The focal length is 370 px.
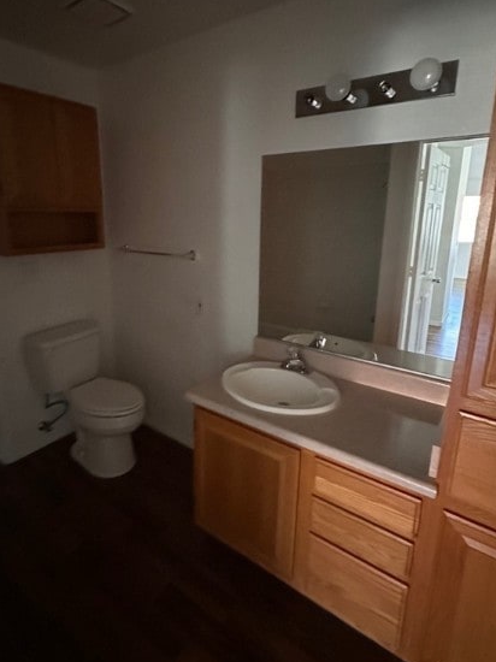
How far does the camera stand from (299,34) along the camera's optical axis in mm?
1494

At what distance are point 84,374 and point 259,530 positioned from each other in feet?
4.65

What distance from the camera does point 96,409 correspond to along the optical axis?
2.05 m

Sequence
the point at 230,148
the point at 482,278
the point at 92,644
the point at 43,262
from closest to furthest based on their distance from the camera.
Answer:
1. the point at 482,278
2. the point at 92,644
3. the point at 230,148
4. the point at 43,262

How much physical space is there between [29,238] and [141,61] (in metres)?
1.24

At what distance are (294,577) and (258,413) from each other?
68 centimetres

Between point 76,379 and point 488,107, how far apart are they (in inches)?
95.3

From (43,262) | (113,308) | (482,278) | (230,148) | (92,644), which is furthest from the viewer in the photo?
(113,308)

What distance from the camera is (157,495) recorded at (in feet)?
7.00

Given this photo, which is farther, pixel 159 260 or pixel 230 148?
pixel 159 260

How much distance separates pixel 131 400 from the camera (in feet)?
7.11

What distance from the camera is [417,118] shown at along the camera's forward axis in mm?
1354

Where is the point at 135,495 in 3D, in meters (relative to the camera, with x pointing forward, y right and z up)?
(2.12, -0.63, -0.89)

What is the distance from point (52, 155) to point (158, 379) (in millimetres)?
1519

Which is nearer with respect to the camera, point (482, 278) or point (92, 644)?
point (482, 278)

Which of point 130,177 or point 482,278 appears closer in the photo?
point 482,278

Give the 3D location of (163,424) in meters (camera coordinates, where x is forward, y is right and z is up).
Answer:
(2.62, -0.60, -0.63)

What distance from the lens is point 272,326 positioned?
1.96 meters

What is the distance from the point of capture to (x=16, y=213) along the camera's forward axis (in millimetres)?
1931

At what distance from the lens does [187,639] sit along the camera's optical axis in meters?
1.48

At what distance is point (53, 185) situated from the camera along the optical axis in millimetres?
1985

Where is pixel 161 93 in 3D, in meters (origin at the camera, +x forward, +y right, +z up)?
(1.95, -0.49, 1.35)

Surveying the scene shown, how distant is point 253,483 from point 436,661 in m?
0.77
